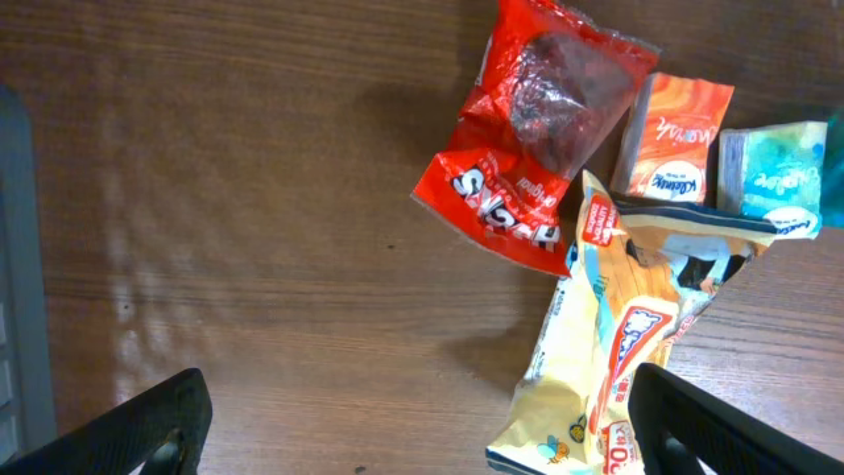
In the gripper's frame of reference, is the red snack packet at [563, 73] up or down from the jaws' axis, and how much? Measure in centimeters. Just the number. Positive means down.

-5.0

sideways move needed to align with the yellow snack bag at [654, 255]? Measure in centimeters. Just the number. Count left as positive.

-13.1

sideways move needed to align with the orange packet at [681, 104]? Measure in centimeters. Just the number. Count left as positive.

-15.2

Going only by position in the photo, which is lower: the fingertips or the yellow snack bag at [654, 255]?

the fingertips

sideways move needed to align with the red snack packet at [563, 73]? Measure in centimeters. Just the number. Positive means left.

-7.9

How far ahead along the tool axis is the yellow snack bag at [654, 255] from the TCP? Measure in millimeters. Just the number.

142

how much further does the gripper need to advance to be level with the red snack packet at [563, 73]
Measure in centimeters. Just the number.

18.6

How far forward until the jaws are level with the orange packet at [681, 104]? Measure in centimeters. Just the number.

18.9

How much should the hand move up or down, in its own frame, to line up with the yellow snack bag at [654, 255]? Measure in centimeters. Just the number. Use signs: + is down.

4.2

